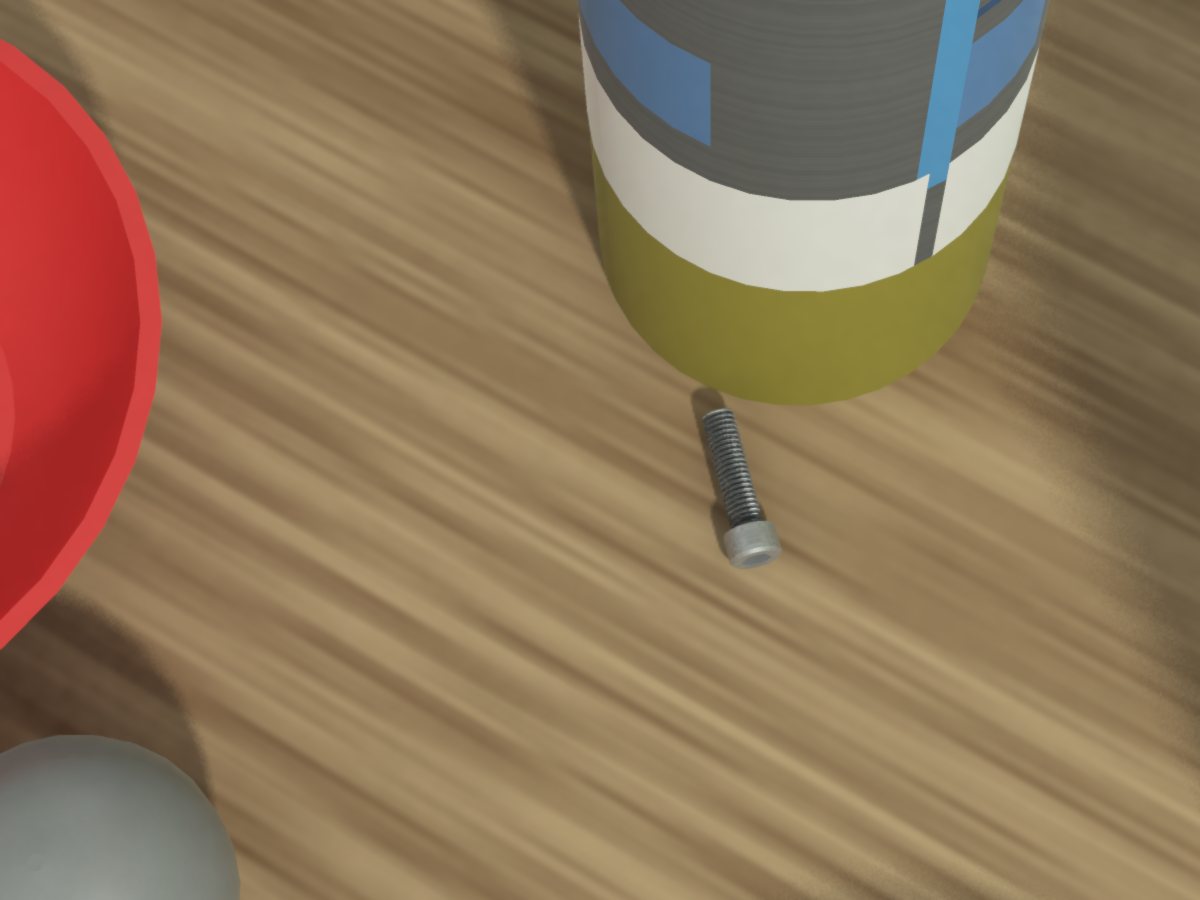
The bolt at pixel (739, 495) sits 14.4 inches from the camera.
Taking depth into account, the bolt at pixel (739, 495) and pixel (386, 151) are 3.2 inches apart.
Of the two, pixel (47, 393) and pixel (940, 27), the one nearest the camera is pixel (940, 27).
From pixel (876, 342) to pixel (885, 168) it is 2.1 inches.
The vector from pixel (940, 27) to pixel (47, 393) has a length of 6.1 inches.
